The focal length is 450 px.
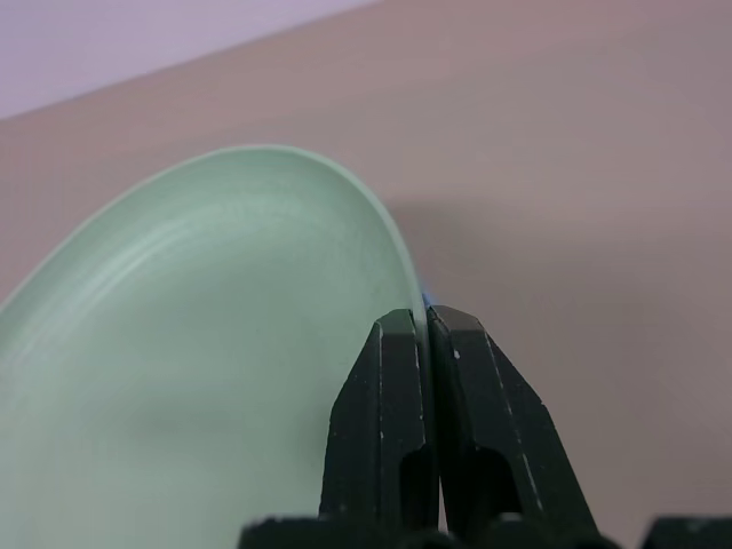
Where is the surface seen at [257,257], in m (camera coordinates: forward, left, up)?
(0.163, 0.037, 0.006)

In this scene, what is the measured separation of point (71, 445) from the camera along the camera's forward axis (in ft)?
0.52

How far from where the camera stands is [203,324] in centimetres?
16.0

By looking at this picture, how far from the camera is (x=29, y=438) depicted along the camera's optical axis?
0.543 ft

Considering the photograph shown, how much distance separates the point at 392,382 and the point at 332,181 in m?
0.09

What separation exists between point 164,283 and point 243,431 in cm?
8.3

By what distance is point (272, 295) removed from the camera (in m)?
0.15

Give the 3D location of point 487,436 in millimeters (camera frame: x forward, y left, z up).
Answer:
(64, -18, -23)

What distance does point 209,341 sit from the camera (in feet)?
0.50

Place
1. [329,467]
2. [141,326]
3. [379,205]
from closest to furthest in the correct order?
[329,467] → [379,205] → [141,326]

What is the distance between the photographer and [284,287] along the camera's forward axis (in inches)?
5.85

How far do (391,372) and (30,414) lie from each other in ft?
0.55

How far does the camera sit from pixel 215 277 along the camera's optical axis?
0.560ft

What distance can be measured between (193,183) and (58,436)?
0.11 metres

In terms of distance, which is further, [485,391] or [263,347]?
[263,347]

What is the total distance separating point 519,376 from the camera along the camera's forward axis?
71 millimetres

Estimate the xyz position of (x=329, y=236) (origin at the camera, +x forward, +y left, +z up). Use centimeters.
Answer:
(14.5, 1.0, 1.2)

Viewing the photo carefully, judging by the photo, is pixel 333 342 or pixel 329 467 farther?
pixel 333 342

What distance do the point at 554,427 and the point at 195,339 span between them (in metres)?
0.13

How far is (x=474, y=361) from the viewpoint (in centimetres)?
7.5

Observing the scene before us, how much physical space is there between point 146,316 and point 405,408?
14.3 centimetres

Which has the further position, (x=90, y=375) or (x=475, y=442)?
(x=90, y=375)

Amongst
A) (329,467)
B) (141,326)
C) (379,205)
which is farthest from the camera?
(141,326)
